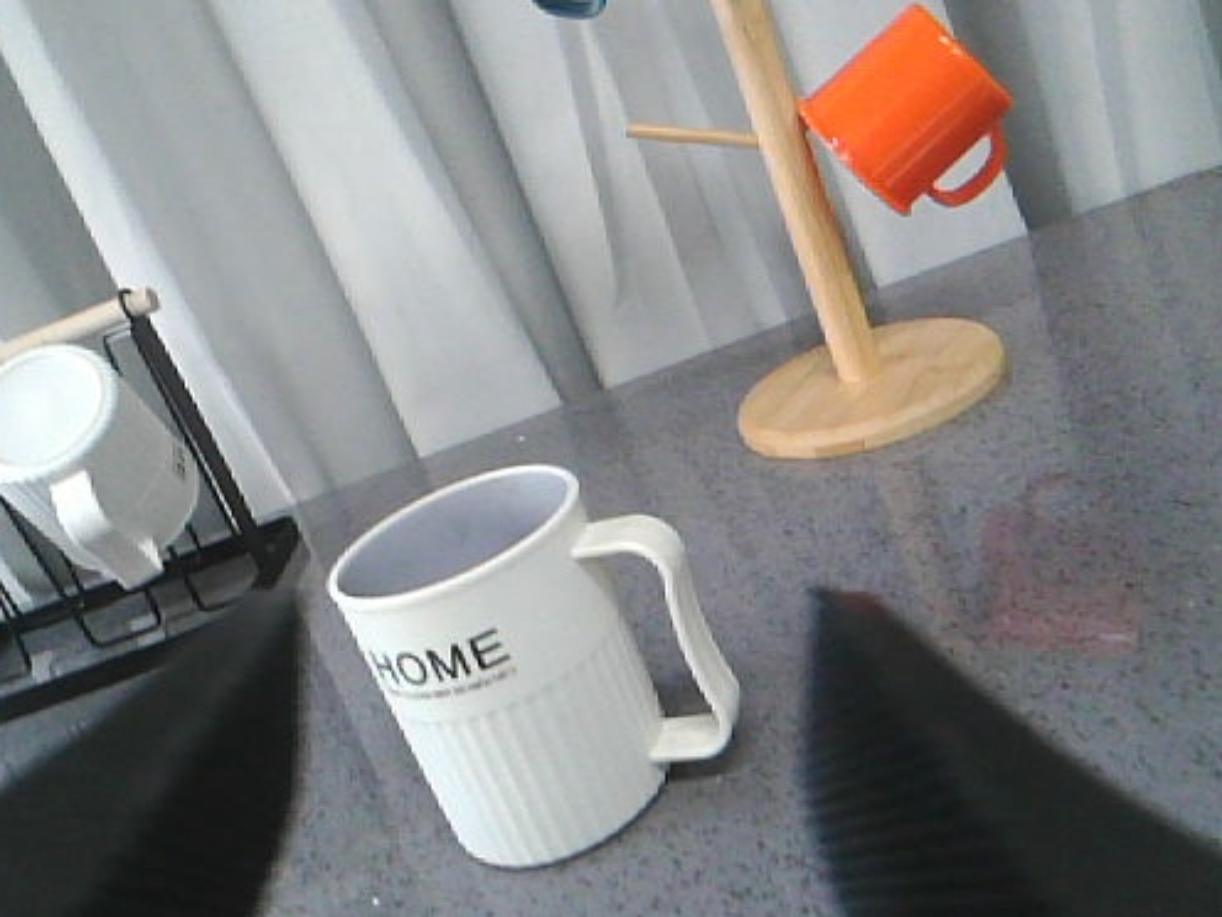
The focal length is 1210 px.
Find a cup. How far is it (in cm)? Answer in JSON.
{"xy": [479, 610], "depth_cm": 33.7}
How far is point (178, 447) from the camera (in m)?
0.649
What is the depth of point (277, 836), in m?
0.145
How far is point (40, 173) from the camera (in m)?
0.778
